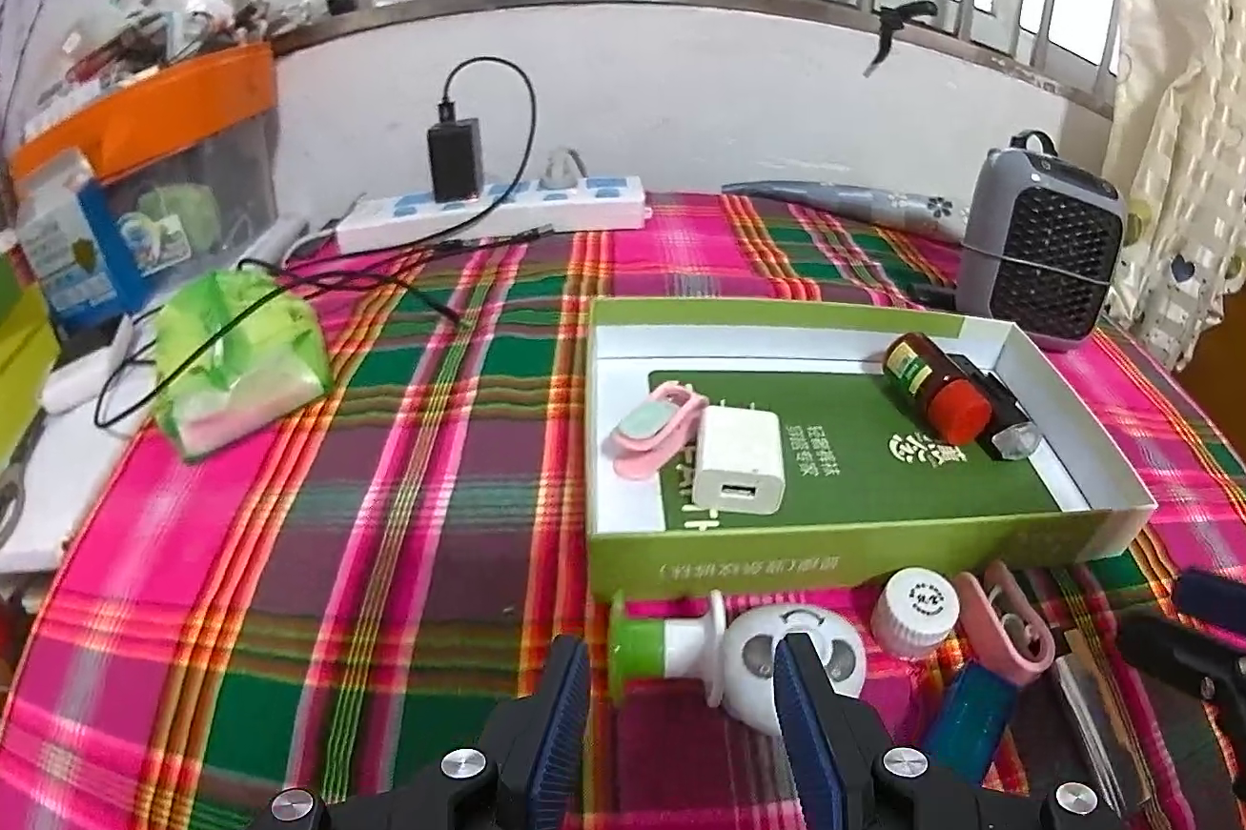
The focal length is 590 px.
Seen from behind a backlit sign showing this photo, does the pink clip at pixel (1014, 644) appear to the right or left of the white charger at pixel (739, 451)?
left

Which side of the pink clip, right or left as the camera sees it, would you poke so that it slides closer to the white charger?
right

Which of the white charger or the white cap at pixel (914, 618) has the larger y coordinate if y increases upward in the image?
the white charger

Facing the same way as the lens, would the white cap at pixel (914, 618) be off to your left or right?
right

